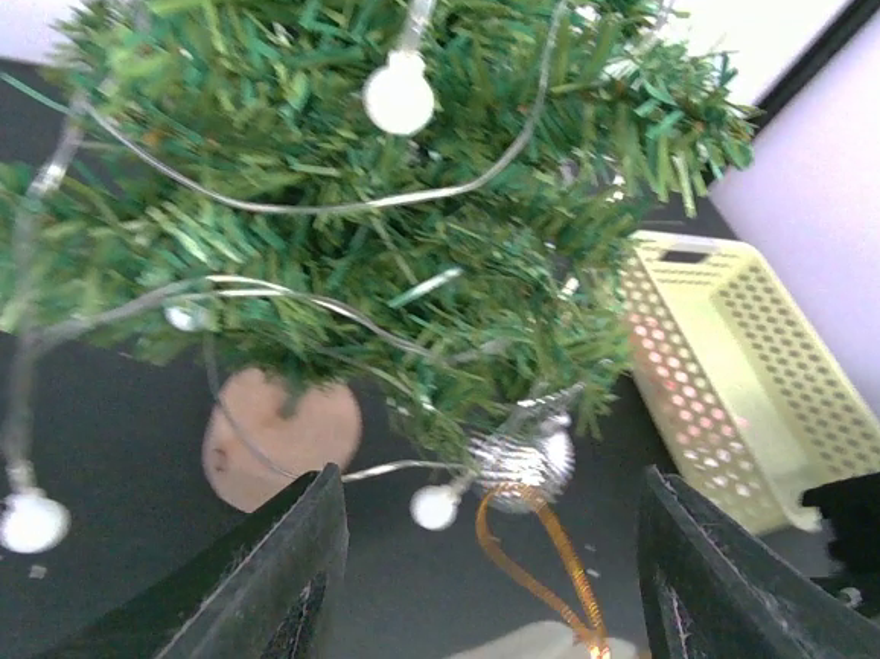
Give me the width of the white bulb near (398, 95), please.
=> Around 1.5 centimeters.
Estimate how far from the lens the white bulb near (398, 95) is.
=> Around 13.2 centimeters.
